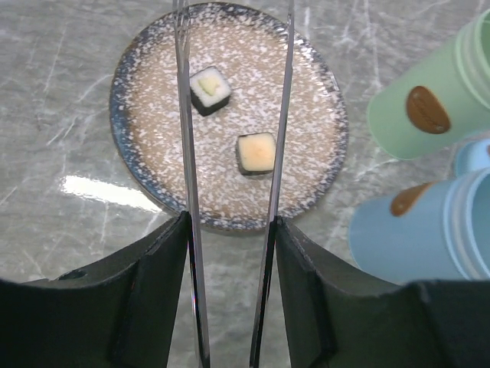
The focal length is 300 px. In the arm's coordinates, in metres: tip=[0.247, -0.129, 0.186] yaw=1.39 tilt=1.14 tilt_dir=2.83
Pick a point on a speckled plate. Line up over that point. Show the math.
Speckled plate: pixel (237, 38)
Going straight down, the gripper lands at: (193, 240)
Gap right in the picture ≈ 0.041 m
Gap up in the picture ≈ 0.247 m
Picture right, in the arm's axes = (cos(yaw), sin(yaw)) = (cos(1.39), sin(1.39)) = (0.180, 0.984)
Picture up, in the arm's axes = (-sin(yaw), cos(yaw)) = (-0.984, 0.180)
Move = gap right × picture right + gap up × picture up = 0.041 × (0.180, 0.984) + 0.247 × (-0.984, 0.180) = (-0.236, 0.085) m
New position = tip + move = (0.247, -0.129) + (-0.236, 0.085) = (0.011, -0.044) m
Distance to move = √((-0.236)² + 0.085²) = 0.251 m
Lined up already (within 0.02 m)? 0.251 ≥ 0.02, so no
